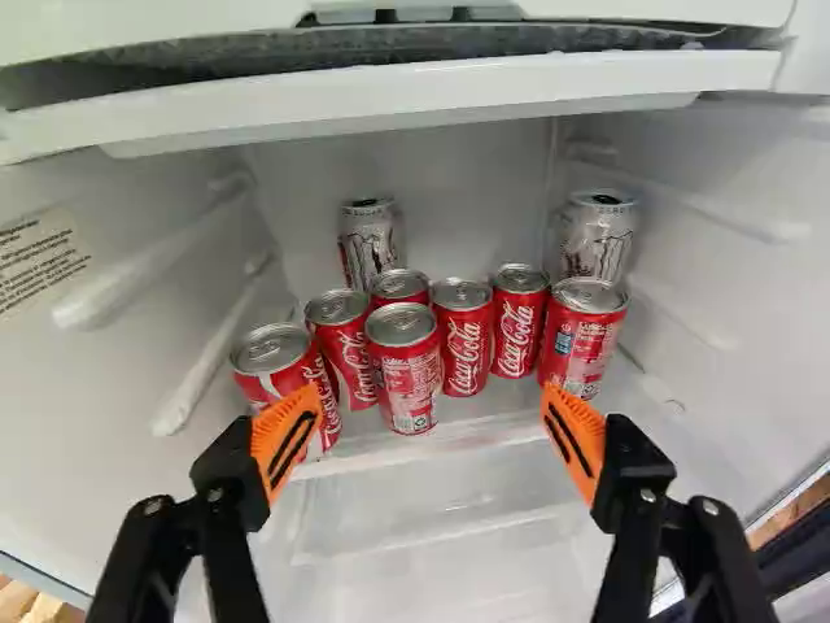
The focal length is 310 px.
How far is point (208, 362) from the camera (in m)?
0.241
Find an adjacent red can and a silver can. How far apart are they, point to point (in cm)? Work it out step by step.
Adjacent red can: at (519, 327), depth: about 27.4 cm
Silver can: at (368, 251), depth: about 31.4 cm
Gap across the image: about 16.1 cm
Depth gap = 31.4 - 27.4 = 4.0 cm
Total distance = sqrt(gap across the image^2 + depth gap^2) = sqrt(16.1^2 + 4.0^2) = 16.6 cm
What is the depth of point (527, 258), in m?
0.475
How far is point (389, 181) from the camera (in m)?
0.391
